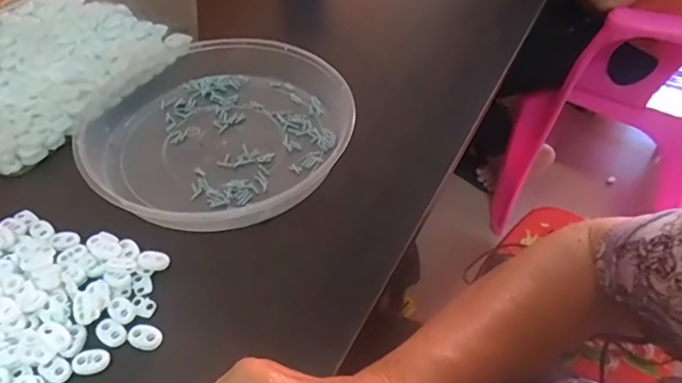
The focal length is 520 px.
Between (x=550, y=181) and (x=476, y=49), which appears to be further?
(x=550, y=181)

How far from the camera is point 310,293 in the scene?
0.413 metres

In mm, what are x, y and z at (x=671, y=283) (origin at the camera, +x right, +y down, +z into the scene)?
(168, 47, 267)

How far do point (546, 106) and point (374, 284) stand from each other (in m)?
0.950

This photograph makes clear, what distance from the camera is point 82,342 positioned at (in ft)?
1.130

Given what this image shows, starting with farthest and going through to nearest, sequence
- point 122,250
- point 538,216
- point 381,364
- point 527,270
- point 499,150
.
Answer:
point 499,150 → point 538,216 → point 122,250 → point 527,270 → point 381,364

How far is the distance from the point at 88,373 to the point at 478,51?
0.745 metres

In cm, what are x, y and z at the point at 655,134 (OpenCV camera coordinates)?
(74.0, -13.4, 123.2)

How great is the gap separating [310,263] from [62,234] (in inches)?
7.65

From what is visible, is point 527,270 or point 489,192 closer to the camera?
point 527,270

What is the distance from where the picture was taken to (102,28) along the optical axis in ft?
1.945

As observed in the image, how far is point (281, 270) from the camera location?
0.411m

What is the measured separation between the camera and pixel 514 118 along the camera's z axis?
4.249 feet

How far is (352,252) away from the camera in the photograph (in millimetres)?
430

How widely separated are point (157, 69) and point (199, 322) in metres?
0.300

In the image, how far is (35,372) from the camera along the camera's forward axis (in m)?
0.327

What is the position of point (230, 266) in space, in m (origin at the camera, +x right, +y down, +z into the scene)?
(-0.084, 0.057, 0.398)

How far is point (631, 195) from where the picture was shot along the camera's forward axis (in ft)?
4.768

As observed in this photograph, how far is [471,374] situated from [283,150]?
272 millimetres

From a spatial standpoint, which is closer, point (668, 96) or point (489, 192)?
point (668, 96)

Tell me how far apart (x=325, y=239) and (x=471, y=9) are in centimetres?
53.7

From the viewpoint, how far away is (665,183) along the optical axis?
1.372 m

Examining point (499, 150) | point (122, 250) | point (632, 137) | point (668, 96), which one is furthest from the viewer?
point (632, 137)
